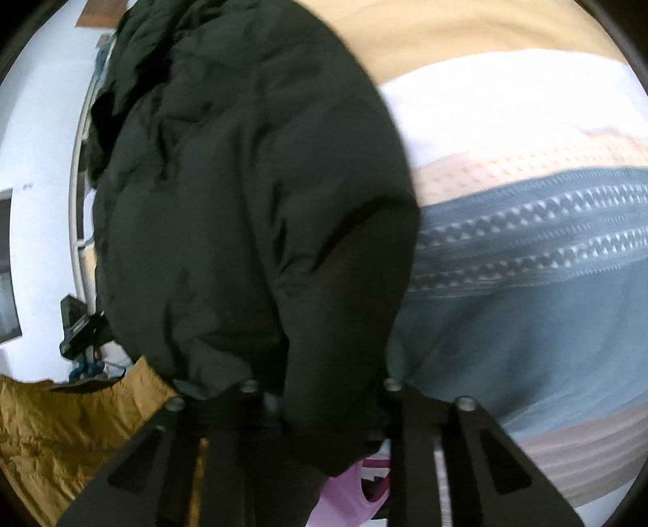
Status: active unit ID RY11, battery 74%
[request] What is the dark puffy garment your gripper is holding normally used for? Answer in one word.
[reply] Warmth
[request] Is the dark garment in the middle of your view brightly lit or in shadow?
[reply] Mostly in shadow
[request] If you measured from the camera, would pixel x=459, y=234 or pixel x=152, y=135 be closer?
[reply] pixel x=459, y=234
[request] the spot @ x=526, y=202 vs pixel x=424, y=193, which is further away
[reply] pixel x=424, y=193
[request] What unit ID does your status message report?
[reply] RY11
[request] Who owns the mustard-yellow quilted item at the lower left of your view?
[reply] Can't tell from the photo
